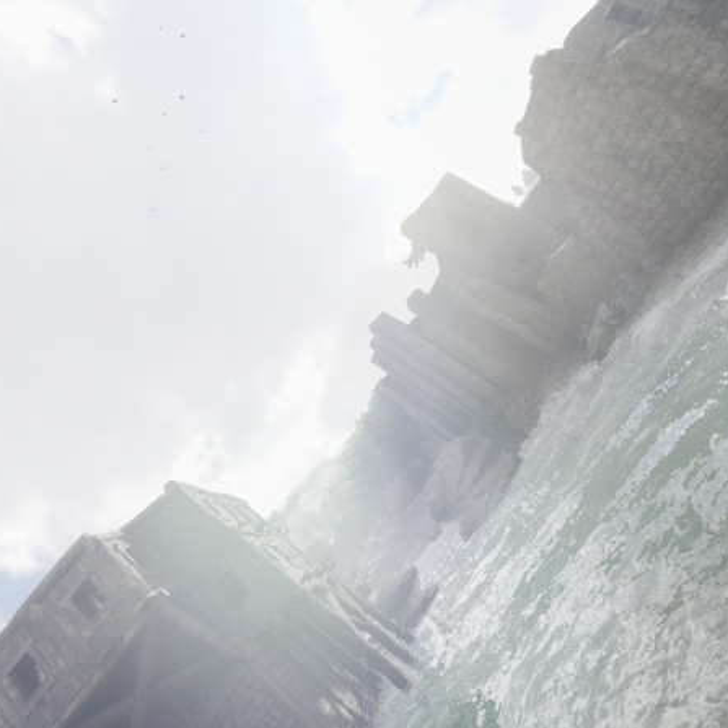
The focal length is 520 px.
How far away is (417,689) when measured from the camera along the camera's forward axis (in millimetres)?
15804

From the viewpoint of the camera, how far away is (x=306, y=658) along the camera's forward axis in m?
19.6

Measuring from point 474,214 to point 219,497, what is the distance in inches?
1078

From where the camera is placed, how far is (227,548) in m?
17.4

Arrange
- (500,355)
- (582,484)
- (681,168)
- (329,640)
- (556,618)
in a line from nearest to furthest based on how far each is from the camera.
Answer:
(556,618)
(582,484)
(681,168)
(329,640)
(500,355)

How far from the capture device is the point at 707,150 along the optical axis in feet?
52.7

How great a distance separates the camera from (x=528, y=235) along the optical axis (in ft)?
124

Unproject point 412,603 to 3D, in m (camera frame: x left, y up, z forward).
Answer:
(-2.51, -12.78, 29.54)

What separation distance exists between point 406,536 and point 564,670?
2337 inches

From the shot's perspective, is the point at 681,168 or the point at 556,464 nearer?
the point at 681,168

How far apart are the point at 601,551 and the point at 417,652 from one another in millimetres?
12676

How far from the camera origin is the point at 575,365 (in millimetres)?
26329

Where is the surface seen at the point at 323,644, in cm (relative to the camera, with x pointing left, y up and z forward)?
(181, -1169, 2291)

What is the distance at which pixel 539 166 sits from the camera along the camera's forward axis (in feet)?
67.0

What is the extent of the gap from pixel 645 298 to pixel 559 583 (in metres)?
12.4

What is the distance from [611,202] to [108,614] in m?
21.5

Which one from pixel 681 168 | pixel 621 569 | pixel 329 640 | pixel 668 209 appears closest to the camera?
pixel 621 569

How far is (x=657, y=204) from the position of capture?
61.1 ft

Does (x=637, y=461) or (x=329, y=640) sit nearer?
(x=637, y=461)

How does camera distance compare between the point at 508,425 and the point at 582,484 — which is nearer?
the point at 582,484

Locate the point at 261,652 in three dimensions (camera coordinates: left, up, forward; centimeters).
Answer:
(321, -874, 1652)

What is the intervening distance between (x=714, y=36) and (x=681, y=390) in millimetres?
9251

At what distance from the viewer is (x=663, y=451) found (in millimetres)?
11730
